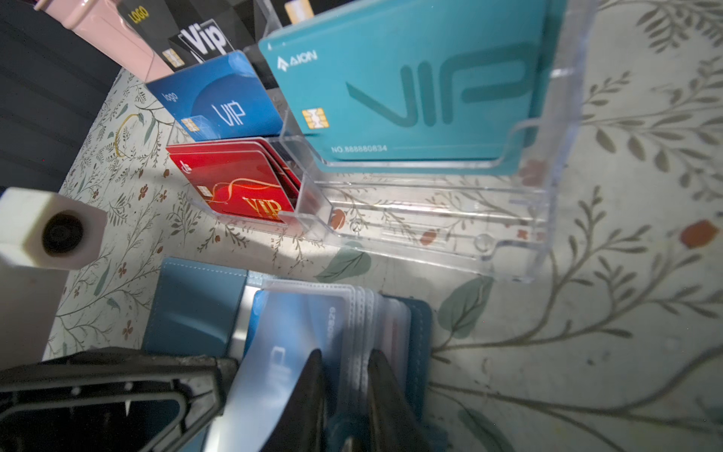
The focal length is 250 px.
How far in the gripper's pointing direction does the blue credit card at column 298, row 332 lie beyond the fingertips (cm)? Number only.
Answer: 1.4
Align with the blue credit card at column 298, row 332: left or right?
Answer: left
